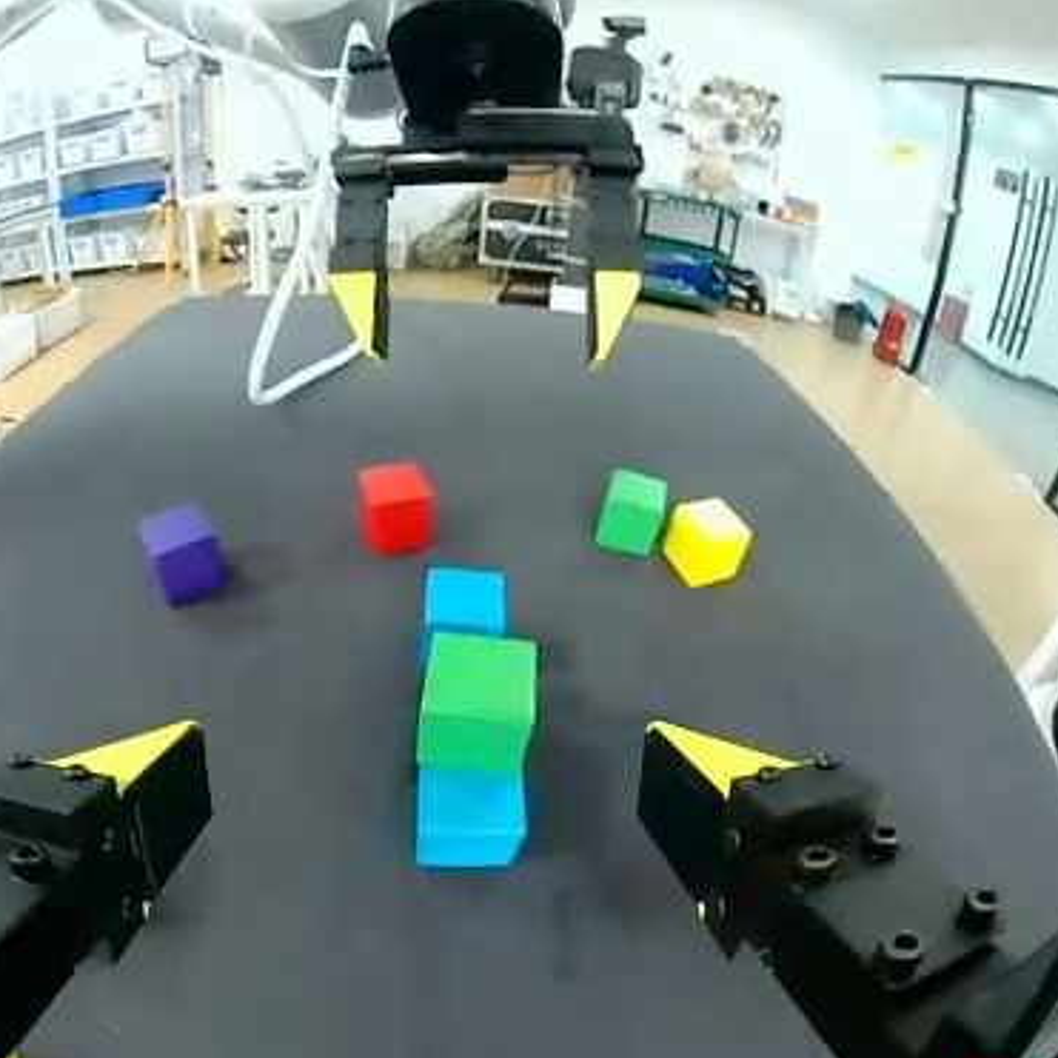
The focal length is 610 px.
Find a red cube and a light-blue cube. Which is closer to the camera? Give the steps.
Red cube: pixel (392, 491), depth ≈ 28.4 cm
Light-blue cube: pixel (463, 600), depth ≈ 22.7 cm
Comparison: 22.7 < 28.4
Closer: light-blue cube
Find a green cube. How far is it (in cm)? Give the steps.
Pixel: (474, 725)
Opposite edges: (423, 698), (534, 709)
Size in the image = sqrt((534 - 423)^2 + (709 - 698)^2) = 112 px
Physical size ≈ 2.9 cm
Distance from the camera = focal length * physical size / size in the image = 610 * 2.9 / 112 = 15.8 cm
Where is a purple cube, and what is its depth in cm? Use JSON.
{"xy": [178, 540], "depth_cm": 24.4}
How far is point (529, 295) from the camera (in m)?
3.07
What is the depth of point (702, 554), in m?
0.28
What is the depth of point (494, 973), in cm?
14.0
